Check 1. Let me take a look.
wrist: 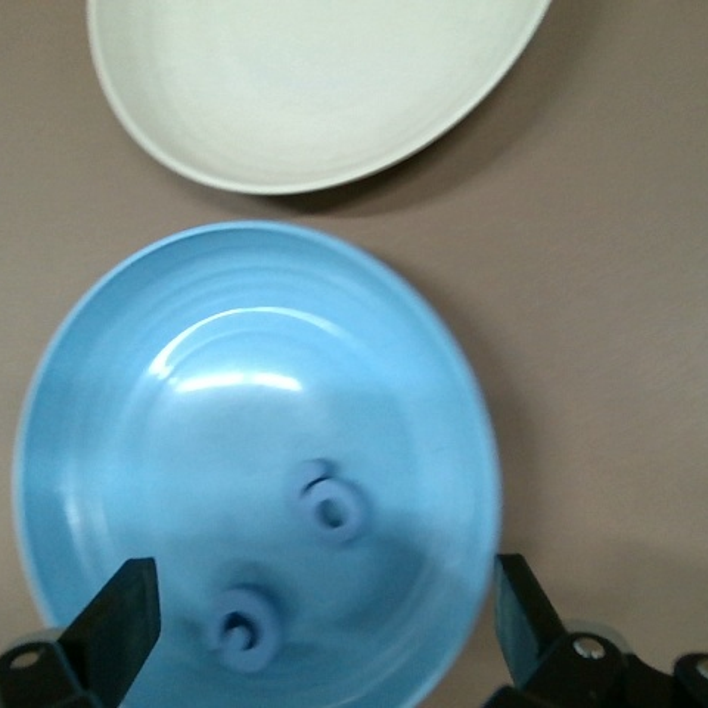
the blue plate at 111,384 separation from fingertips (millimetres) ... 131
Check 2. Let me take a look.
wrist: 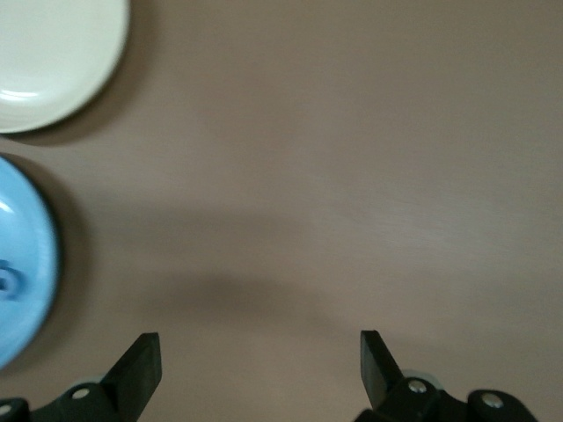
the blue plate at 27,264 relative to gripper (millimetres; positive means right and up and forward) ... [-204, 2, 123]
